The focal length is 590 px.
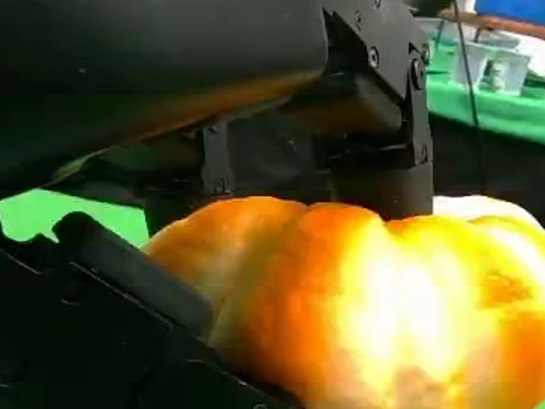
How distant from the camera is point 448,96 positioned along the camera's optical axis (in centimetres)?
77.7

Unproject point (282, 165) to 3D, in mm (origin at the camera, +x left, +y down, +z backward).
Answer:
(-16, -56, -867)

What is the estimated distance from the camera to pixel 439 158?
2.662 ft

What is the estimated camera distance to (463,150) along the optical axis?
31.53 inches

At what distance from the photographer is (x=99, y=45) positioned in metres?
0.064

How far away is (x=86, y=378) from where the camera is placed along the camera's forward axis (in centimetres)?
8.4

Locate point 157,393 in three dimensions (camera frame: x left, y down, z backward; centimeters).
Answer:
(1.7, 2.8, -8.7)

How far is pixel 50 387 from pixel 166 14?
0.052 metres

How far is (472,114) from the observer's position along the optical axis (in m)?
0.779

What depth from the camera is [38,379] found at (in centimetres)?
8.2

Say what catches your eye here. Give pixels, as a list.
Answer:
- bread (408, 312)

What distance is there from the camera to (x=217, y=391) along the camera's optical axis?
9.0cm
